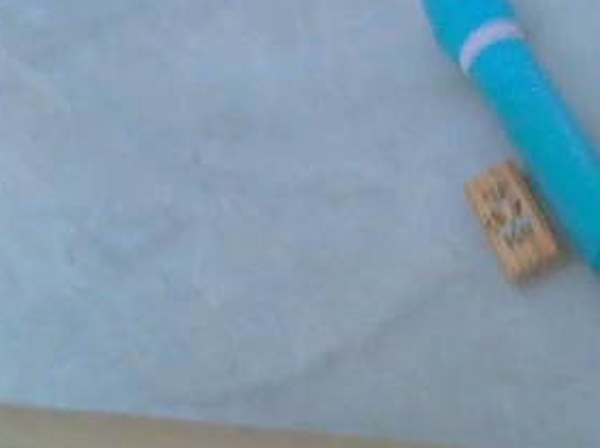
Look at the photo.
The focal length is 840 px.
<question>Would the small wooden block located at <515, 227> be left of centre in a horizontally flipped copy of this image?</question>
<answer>yes</answer>
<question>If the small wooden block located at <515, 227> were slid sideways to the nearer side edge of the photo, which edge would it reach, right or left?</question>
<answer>right</answer>
